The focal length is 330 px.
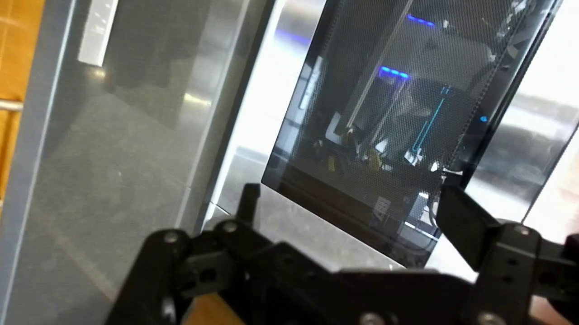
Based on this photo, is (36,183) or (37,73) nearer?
(37,73)

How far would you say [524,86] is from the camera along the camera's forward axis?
229 mm

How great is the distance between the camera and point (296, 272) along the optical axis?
8.6 centimetres

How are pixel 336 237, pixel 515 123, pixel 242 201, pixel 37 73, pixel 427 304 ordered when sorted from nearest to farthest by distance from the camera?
pixel 427 304
pixel 242 201
pixel 37 73
pixel 515 123
pixel 336 237

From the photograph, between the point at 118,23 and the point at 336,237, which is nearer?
the point at 118,23

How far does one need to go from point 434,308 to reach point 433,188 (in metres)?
0.19

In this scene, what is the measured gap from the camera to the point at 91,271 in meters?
0.28

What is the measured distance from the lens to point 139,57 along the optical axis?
0.760ft

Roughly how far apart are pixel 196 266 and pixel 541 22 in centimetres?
26.2

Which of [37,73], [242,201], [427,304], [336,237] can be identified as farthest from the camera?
[336,237]

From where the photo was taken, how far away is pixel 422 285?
3.56 inches

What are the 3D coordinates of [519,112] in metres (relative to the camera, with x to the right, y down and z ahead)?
(0.161, -0.036, 0.232)

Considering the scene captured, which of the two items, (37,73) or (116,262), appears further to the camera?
(116,262)

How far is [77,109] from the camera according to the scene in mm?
209

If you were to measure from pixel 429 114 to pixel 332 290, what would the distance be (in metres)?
0.21

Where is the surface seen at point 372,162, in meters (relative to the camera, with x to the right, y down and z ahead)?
(0.069, -0.001, 0.278)

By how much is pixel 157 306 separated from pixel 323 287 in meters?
0.04

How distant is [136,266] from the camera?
93 millimetres

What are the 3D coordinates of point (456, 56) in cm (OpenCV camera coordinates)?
(12.2, -7.8, 24.3)

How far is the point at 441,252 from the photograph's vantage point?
257mm

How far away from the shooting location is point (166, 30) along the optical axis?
0.24m

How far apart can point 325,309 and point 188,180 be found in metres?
0.27

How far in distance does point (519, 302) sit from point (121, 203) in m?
0.27
